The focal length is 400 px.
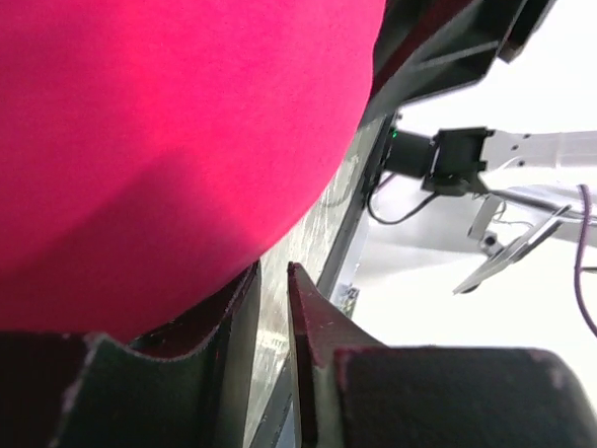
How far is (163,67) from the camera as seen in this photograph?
2.89 inches

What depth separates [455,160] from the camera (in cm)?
52.0

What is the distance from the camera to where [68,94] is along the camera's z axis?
0.060 metres

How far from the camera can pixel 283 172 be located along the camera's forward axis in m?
0.113

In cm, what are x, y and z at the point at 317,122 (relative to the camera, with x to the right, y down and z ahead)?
(0.6, -2.9, 11.5)

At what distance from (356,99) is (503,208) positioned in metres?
0.859

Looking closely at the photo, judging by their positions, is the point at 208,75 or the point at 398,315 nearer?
the point at 208,75

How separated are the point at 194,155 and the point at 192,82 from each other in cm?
1.5

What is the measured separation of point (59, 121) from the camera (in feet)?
0.198

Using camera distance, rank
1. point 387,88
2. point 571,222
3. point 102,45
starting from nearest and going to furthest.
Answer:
point 102,45 < point 387,88 < point 571,222

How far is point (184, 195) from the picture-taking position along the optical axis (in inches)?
3.46

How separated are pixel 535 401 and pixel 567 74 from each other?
0.850 m

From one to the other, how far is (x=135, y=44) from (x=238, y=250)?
0.198 feet

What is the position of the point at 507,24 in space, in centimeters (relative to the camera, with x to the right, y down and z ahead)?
(9.4, -8.9, 17.9)

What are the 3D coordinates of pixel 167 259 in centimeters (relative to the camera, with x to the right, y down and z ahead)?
(-3.0, 0.8, 9.0)

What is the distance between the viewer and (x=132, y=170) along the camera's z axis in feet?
0.244

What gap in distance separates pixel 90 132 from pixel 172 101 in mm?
18

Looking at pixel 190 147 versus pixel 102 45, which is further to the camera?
pixel 190 147

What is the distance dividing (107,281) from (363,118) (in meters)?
0.143

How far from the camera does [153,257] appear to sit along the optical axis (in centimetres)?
8.6

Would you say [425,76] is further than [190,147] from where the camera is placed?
Yes

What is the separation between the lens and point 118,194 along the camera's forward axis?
73 millimetres

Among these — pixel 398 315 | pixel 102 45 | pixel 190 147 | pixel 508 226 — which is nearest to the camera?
pixel 102 45
